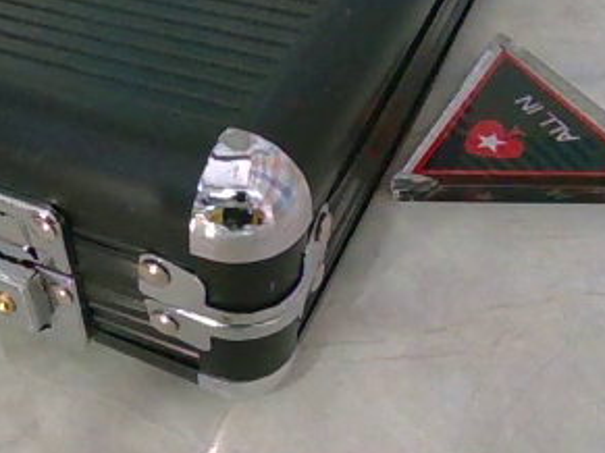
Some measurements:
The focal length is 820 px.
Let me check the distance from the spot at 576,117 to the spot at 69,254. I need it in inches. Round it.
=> 6 inches.
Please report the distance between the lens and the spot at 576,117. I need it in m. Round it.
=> 0.24 meters.
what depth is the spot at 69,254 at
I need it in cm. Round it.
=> 14 centimeters.
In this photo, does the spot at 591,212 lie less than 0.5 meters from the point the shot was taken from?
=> Yes.
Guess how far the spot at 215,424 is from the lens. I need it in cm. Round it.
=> 17 centimeters.
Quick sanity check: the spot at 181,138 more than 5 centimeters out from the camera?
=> Yes.
